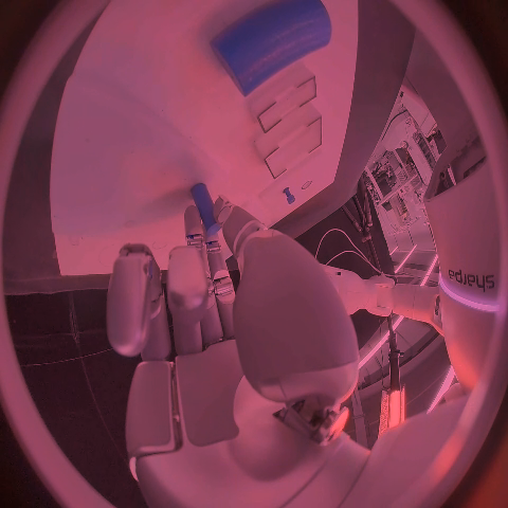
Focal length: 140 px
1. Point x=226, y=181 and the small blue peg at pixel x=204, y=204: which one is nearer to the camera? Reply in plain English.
The small blue peg at pixel x=204, y=204 sits closer.
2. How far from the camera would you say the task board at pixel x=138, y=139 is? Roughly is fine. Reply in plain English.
That's 0.07 meters.
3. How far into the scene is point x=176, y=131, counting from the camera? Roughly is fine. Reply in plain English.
Point x=176, y=131 sits about 0.08 meters away.
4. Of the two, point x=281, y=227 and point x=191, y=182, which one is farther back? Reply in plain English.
Point x=281, y=227 is the farther one.
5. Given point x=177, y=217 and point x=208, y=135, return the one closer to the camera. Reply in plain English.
Point x=208, y=135, by the look of it.
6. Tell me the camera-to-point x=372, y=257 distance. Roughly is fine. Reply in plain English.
Maybe 0.55 meters.
